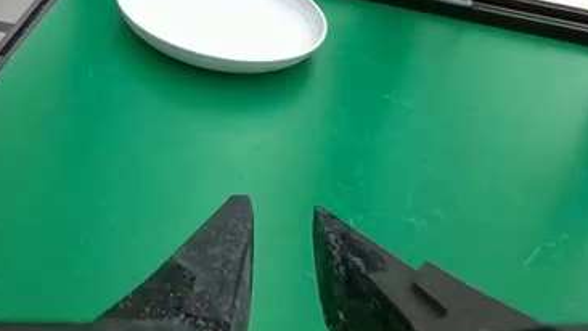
shallower of the spot at (412, 49) and the spot at (294, 127) = the spot at (294, 127)
closer one (the spot at (381, 156), the spot at (558, 134)) = the spot at (381, 156)
the spot at (44, 74) camera depth = 357 mm
camera depth of the spot at (227, 53) = 431 mm
camera range to the spot at (55, 163) = 304 mm
the spot at (55, 163) ↔ the spot at (227, 53) distance = 181 mm
3D dist the spot at (381, 156) to the spot at (558, 134) = 184 mm
